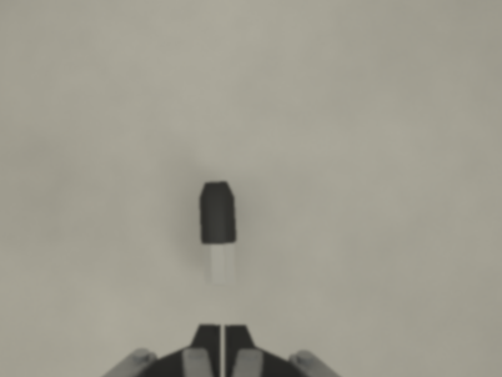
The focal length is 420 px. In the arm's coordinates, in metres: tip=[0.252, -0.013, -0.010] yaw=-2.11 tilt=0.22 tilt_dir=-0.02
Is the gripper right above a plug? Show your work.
Plug: pixel (217, 232)
Where the gripper would land: (230, 332)
Offset right in the picture ≈ -0.003 m
Offset up in the picture ≈ 0.039 m
Picture right, in the arm's axes = (cos(yaw), sin(yaw)) = (cos(-2.11), sin(-2.11)) = (-0.513, -0.858)
Picture up, in the arm's axes = (-sin(yaw), cos(yaw)) = (0.858, -0.513)
Move = offset right × picture right + offset up × picture up = -0.003 × (-0.513, -0.858) + 0.039 × (0.858, -0.513) = (0.035, -0.017) m
Target = tip + move = (0.252, -0.013) + (0.035, -0.017) = (0.287, -0.030) m
Distance to move = √(0.035² + (-0.017)²) = 0.039 m
Lined up (within 0.02 m)? 0.039 ≥ 0.02, so no
